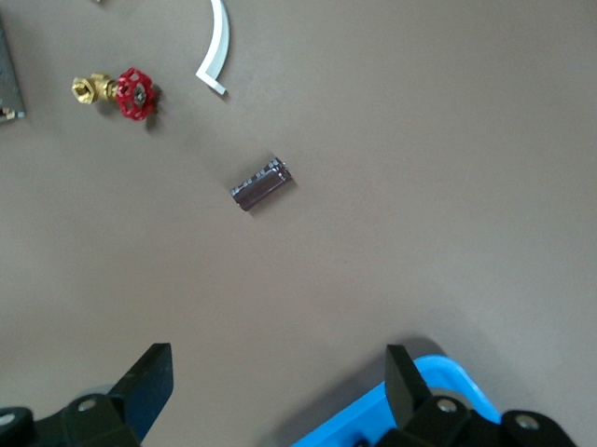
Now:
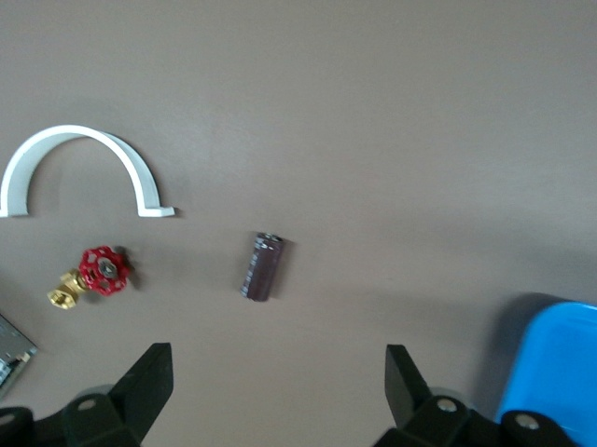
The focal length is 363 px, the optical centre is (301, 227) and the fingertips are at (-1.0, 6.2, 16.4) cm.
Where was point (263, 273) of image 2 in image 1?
[260, 189]
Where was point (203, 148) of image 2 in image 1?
[282, 63]
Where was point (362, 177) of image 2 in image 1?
[381, 174]
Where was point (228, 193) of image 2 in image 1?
[275, 110]
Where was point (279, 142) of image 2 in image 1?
[341, 103]
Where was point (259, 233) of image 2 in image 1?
[277, 158]
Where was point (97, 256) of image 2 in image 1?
[138, 79]
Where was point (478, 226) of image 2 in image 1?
[431, 268]
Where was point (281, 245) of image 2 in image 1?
[287, 178]
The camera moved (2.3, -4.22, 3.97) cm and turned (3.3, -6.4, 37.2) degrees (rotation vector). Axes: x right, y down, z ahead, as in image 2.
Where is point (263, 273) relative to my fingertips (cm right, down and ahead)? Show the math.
Same point in image 1: (260, 189)
Lens distortion: small
With the camera's turn undone = (260, 189) rotated by (-3.3, 6.4, -37.2) degrees = (290, 228)
Shift in y = 228 - 273 = -45 px
Pixels from centre = 228 - 227 = 1 px
Depth = (focal length * move down - pixels from centre * move ahead) / shift = (363 * (-4.22) - 1 * 3.97) / (-45) = (-1531.86 - 3.97) / (-45) = -1535.83 / (-45) = 34.1 cm
Right of the camera = (x - centre x) * depth / focal length = (263 - 301) * 34.1 / 363 = -3.6 cm
Down from the camera = (y - centre y) * depth / focal length = (273 - 227) * 34.1 / 363 = 4.3 cm
From the fingertips = (right, down, depth) - fingertips = (-3.6, 4.3, 34.1) - (-1.0, 6.2, 16.4) = (-2.6, -1.9, 17.7) cm
Would closing now pinch that exact spot? no
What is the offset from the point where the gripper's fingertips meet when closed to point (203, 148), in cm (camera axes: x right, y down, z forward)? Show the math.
Same point in image 1: (282, 63)
Lens distortion: small
With the camera's turn undone = (282, 63) rotated by (-3.3, 6.4, -37.2) degrees = (234, 119)
Shift in x = 234 - 203 = 31 px
Pixels from centre = 234 - 301 = -67 px
Depth = (focal length * move right - pixels from centre * move ahead) / shift = (363 * 2.3 - (-67) * 3.97) / 31 = (834.9 - (-265.99)) / 31 = 1100.89 / 31 = 35.5 cm
Right of the camera = (x - centre x) * depth / focal length = (203 - 301) * 35.5 / 363 = -9.6 cm
Down from the camera = (y - centre y) * depth / focal length = (148 - 227) * 35.5 / 363 = -7.7 cm
From the fingertips = (right, down, depth) - fingertips = (-9.6, -7.7, 35.5) - (-1.0, 6.2, 16.4) = (-8.6, -13.9, 19.1) cm
Would closing now pinch that exact spot? no
